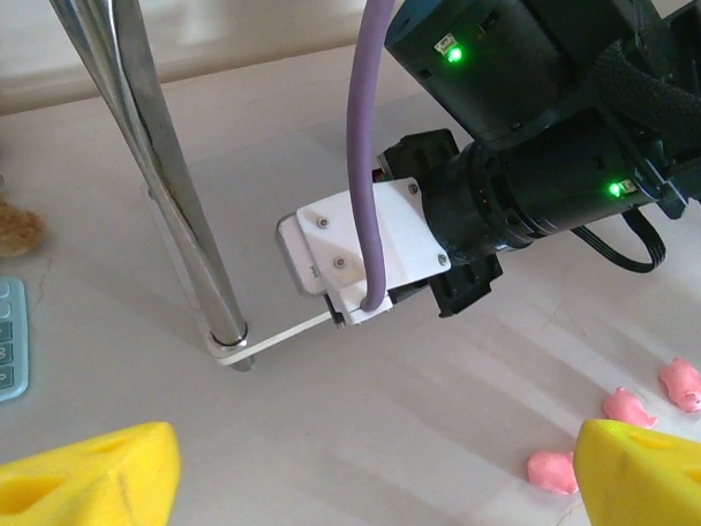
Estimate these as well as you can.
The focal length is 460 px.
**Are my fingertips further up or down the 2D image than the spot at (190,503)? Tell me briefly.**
The fingertips are further up in the 2D image.

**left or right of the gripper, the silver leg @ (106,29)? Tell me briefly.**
Easy: left.

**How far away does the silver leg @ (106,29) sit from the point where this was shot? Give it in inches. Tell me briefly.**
Estimated at 5.3 in.

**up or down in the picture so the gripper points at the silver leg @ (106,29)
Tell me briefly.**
It has to go up to point at the silver leg @ (106,29).

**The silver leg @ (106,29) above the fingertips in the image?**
Yes.

